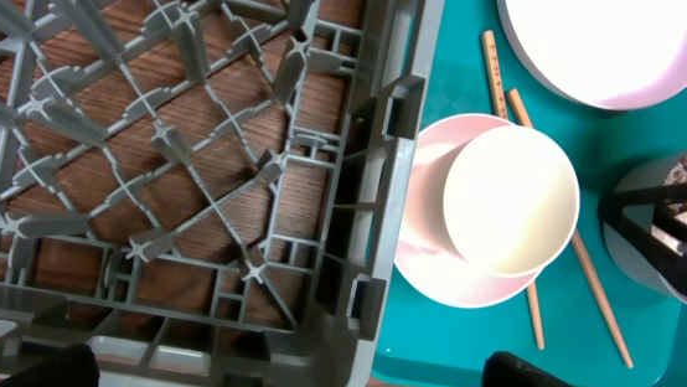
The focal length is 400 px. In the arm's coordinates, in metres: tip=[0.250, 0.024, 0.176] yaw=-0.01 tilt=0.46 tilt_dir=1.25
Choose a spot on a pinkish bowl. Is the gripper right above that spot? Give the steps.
Pinkish bowl: at (427, 266)
Going straight down, the gripper lands at: (253, 275)
Offset right in the picture ~ 0.109 m
Offset up in the picture ~ 0.004 m
Picture right, in the arm's axes = (cos(yaw), sin(yaw)) = (cos(-0.01), sin(-0.01)) = (1.000, -0.010)
Picture up, in the arm's axes = (-sin(yaw), cos(yaw)) = (0.010, 1.000)
Move = offset right * picture right + offset up * picture up = 0.109 * (1.000, -0.010) + 0.004 * (0.010, 1.000) = (0.109, 0.003) m
Goal = tip + move = (0.250, 0.024) + (0.109, 0.003) = (0.359, 0.027) m
Distance to move = sqrt(0.109**2 + 0.003**2) = 0.109 m
Lined up (within 0.02 m)? 0.109 >= 0.02, so no
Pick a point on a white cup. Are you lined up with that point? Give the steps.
White cup: at (510, 200)
Going straight down, the gripper lands at: (253, 275)
Offset right in the picture ~ 0.131 m
Offset up in the picture ~ 0.044 m
Picture right, in the arm's axes = (cos(yaw), sin(yaw)) = (cos(-0.01), sin(-0.01)) = (1.000, -0.010)
Picture up, in the arm's axes = (-sin(yaw), cos(yaw)) = (0.010, 1.000)
Move = offset right * picture right + offset up * picture up = 0.131 * (1.000, -0.010) + 0.044 * (0.010, 1.000) = (0.131, 0.043) m
Goal = tip + move = (0.250, 0.024) + (0.131, 0.043) = (0.381, 0.067) m
Distance to move = sqrt(0.131**2 + 0.043**2) = 0.138 m
Lined up (within 0.02 m)? 0.138 >= 0.02, so no
